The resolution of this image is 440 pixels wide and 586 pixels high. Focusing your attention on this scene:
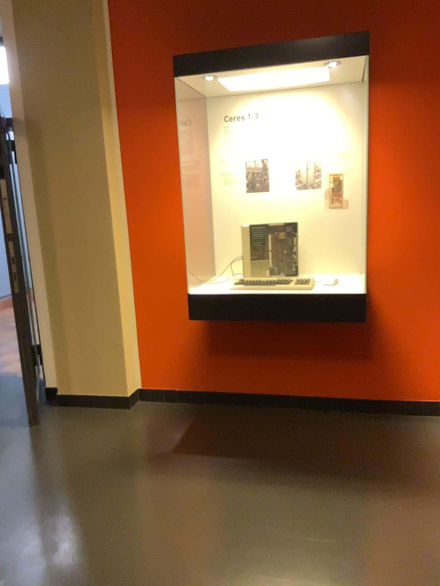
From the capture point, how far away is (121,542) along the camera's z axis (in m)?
2.02

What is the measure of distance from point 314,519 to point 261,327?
130cm

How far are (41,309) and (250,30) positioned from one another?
2308 millimetres

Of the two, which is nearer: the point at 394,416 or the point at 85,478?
the point at 85,478

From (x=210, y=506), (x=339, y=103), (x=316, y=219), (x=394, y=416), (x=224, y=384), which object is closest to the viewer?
(x=210, y=506)

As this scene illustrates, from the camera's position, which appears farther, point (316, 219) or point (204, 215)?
point (204, 215)

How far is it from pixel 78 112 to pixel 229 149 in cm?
98

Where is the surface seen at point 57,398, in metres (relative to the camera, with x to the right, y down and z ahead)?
(-1.17, 0.81, 3.54)

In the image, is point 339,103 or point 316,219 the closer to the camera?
point 316,219

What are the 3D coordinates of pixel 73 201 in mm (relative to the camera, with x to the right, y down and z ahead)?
(-950, -555, 3186)

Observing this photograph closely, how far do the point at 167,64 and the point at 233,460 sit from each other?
7.74ft

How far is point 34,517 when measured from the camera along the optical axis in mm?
2219

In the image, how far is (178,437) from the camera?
114 inches

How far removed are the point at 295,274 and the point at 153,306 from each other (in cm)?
118

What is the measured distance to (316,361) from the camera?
3141mm

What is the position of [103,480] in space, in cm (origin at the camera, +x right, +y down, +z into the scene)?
(-59, 98, 247)

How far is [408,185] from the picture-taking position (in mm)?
2809

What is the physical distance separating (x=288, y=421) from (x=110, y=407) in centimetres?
124

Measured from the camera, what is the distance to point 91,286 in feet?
10.7

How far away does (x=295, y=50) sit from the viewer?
7.64 feet

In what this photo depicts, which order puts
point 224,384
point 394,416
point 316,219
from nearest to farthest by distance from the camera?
1. point 316,219
2. point 394,416
3. point 224,384

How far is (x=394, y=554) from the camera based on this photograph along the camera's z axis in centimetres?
188

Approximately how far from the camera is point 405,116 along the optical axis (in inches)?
108
